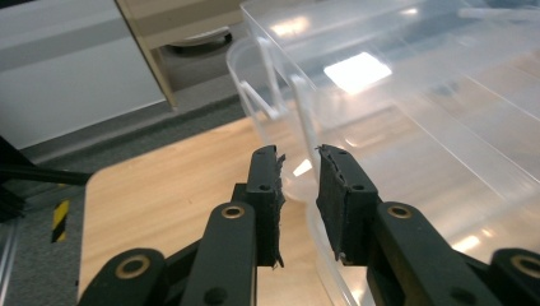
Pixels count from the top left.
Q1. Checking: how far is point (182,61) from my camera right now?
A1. Estimated at 1698 mm.

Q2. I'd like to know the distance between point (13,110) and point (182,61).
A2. Estimated: 857 mm.

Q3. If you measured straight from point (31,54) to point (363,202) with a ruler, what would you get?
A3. Just about 1393 mm.

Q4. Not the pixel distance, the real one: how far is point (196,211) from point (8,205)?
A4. It's about 1180 mm.

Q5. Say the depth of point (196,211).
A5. Estimated at 339 mm.

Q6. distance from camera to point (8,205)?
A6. Around 1061 mm.

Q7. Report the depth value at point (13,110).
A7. Close to 1145 mm.

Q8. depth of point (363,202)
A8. Depth: 75 mm.

